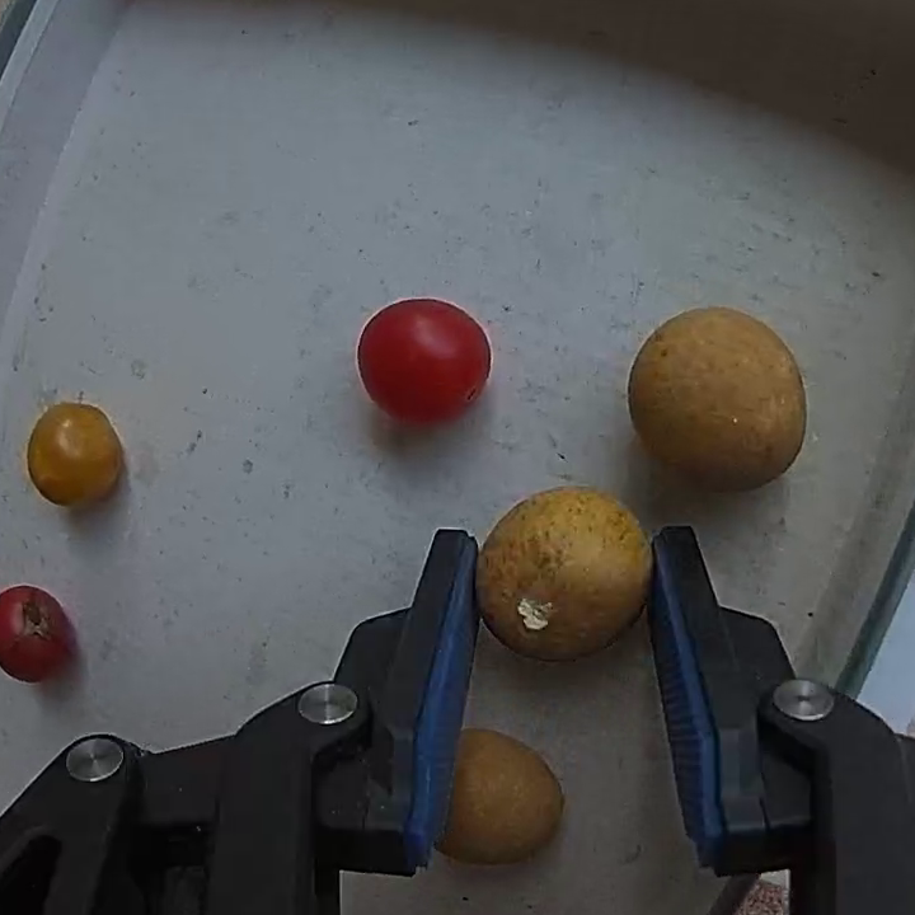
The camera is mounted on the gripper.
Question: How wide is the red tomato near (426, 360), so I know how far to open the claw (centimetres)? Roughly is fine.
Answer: 2 cm

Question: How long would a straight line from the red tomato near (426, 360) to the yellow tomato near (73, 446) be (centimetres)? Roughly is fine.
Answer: 8 cm

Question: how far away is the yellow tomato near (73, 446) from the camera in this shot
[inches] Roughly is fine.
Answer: 5 in

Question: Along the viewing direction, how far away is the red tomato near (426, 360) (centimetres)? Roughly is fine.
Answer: 12 cm

